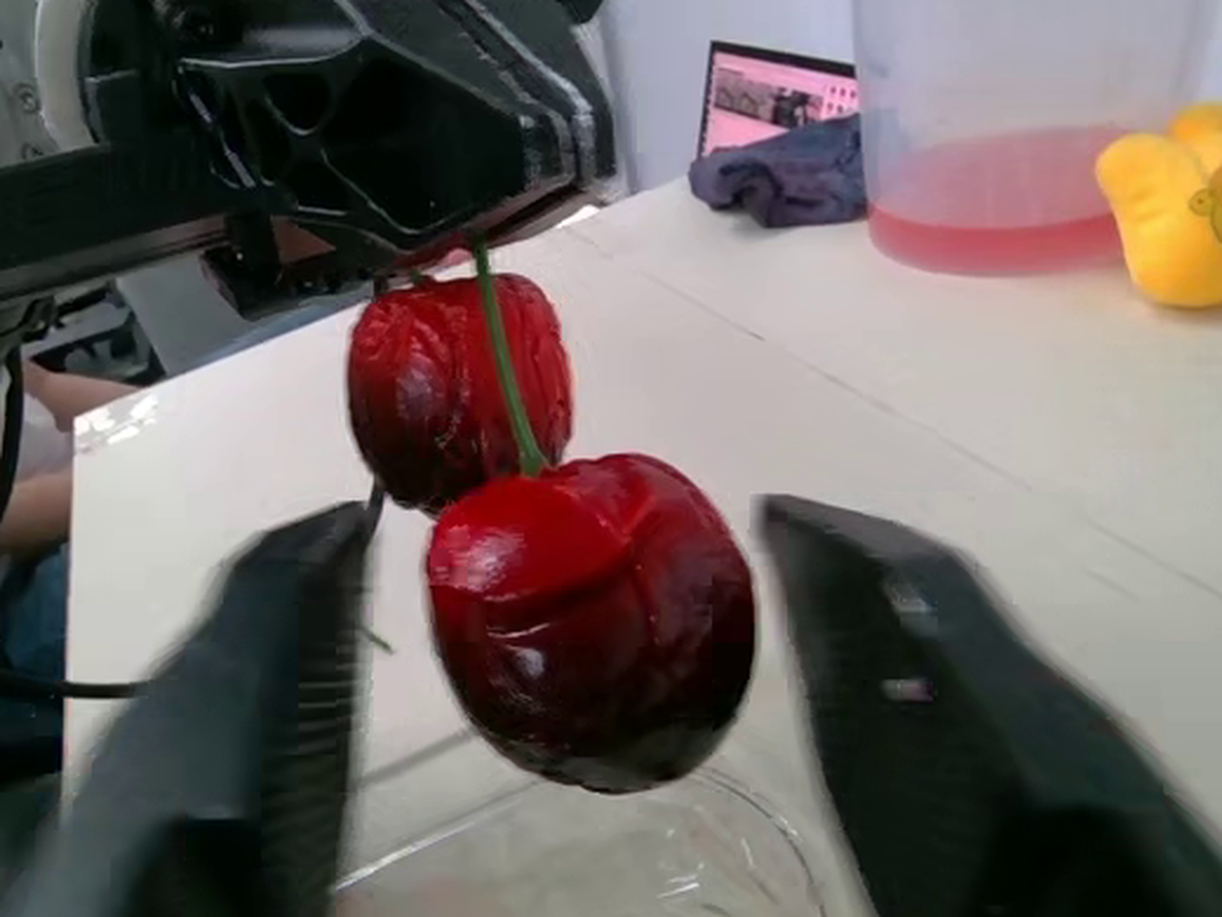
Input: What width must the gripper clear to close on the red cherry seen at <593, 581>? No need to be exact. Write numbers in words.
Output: Three centimetres
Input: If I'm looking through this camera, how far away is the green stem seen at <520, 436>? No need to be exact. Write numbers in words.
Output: Ten centimetres
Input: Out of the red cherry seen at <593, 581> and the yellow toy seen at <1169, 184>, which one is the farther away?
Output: The yellow toy
